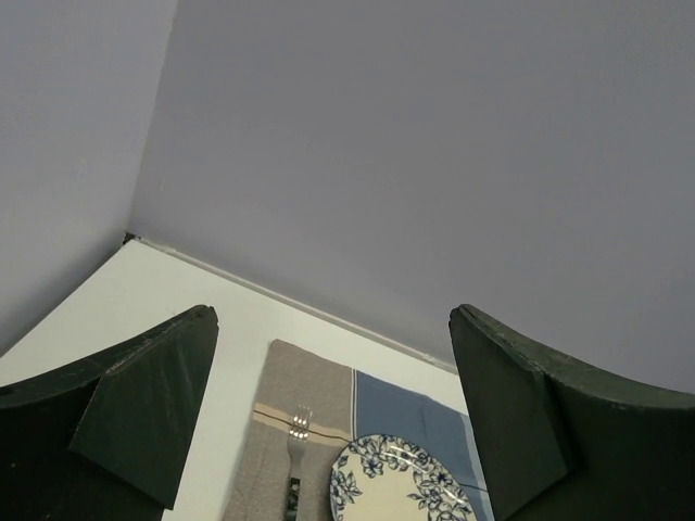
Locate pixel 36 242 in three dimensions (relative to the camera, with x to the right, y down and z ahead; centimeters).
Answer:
(-36.9, -2.8, 49.3)

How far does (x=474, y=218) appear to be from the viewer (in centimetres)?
71.2

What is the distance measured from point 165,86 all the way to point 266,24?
179 millimetres

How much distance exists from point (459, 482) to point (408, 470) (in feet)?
0.296

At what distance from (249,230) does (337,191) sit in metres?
0.173

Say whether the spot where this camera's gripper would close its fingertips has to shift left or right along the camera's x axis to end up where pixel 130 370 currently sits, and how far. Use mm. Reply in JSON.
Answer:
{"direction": "left", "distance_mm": 42}

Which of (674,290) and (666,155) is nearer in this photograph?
(666,155)

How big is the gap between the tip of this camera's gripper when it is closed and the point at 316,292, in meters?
0.659

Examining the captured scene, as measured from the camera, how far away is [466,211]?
2.314ft

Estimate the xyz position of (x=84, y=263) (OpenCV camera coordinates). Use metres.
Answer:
(-0.406, -0.005, 0.641)

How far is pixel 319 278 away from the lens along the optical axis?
2.588 ft

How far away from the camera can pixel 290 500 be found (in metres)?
0.479

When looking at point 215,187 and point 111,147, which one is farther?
point 215,187

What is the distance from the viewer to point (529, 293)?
78.2 centimetres

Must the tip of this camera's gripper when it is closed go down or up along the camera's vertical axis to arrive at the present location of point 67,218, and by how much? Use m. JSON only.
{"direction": "up", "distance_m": 0.078}

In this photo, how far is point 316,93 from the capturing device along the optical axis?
62.5 centimetres

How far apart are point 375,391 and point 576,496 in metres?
0.639

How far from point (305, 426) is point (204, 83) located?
51.5 cm

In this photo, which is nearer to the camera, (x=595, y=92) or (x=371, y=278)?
(x=595, y=92)

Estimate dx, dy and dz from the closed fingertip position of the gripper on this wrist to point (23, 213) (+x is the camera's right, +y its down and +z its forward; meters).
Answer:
(-0.343, -0.073, 0.298)

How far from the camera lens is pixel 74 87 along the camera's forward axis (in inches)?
17.30

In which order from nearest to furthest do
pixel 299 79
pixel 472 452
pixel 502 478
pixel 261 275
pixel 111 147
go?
pixel 502 478 → pixel 111 147 → pixel 299 79 → pixel 472 452 → pixel 261 275

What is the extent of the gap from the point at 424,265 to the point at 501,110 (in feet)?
0.927

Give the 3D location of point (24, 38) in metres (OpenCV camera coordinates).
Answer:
(-0.272, -0.190, 0.351)

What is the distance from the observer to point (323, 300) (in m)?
0.813

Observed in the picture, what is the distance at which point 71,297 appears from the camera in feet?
1.864

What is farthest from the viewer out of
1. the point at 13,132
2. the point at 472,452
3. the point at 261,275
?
the point at 261,275
